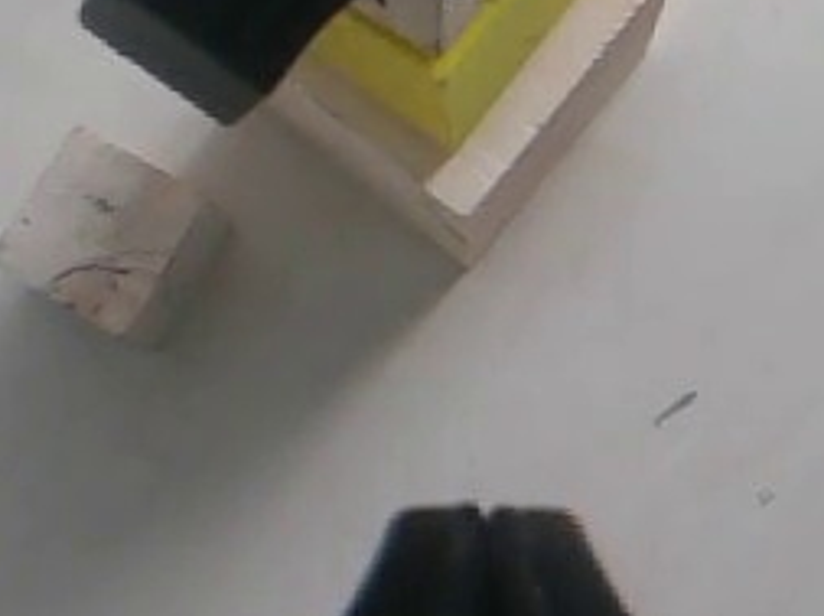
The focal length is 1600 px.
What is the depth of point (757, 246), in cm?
42.5
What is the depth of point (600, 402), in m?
0.417
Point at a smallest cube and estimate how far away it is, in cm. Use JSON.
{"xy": [115, 239], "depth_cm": 38.7}
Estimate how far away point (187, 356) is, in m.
0.420
